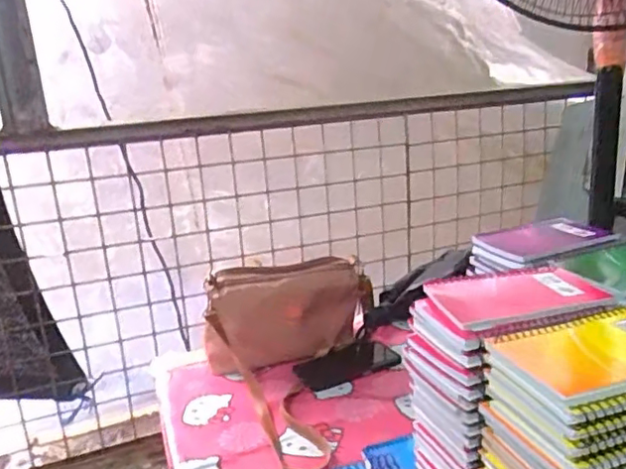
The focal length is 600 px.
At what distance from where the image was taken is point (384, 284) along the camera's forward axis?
1.17 metres

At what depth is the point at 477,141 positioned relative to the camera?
46.58 inches

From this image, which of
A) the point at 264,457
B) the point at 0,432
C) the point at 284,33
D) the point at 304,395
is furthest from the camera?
the point at 284,33

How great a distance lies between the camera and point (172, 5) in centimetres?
112.7

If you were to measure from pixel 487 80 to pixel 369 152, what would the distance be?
32.1 cm

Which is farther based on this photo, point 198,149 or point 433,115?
point 433,115

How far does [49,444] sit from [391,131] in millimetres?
799

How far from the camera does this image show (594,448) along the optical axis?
34.4cm

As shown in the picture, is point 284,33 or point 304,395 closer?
point 304,395

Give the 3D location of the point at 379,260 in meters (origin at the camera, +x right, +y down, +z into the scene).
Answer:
(0.129, 0.050, 1.155)

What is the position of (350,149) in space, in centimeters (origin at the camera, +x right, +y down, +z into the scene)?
(6.8, -15.2, 107.5)

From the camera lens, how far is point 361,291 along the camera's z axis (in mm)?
1026

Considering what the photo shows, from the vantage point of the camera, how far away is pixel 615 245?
0.59m

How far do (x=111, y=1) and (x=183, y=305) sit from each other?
21.27 inches

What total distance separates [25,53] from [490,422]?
75.2cm

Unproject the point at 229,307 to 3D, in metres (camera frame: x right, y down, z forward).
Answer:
(-0.128, 0.114, 0.933)

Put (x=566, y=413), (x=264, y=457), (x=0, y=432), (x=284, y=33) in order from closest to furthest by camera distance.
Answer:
(x=566, y=413) < (x=264, y=457) < (x=0, y=432) < (x=284, y=33)

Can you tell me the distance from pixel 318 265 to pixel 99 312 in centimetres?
36.7

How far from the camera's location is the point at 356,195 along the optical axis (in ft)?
3.65

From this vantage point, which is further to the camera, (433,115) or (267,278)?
(433,115)

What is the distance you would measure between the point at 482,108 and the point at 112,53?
68.1 centimetres

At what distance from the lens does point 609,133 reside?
103.3 centimetres

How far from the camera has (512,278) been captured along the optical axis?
526mm
